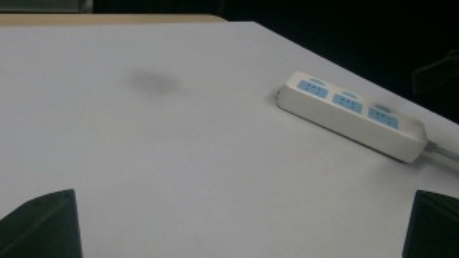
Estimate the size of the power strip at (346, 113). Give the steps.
True size: about 16.3 cm
Endpoints: (282, 86), (423, 146)
Apparent size = sqrt((423 - 282)^2 + (146 - 86)^2) = 153 px
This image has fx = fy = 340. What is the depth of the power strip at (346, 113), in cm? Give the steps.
Depth = focal length * true size / apparent size = 340 * 16.3 / 153 = 36.2 cm
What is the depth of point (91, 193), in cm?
21.9
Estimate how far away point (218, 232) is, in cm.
22.2
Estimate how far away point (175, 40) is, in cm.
47.7
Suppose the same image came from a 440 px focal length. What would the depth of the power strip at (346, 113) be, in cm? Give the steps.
Depth = focal length * true size / apparent size = 440 * 16.3 / 153 = 46.9 cm
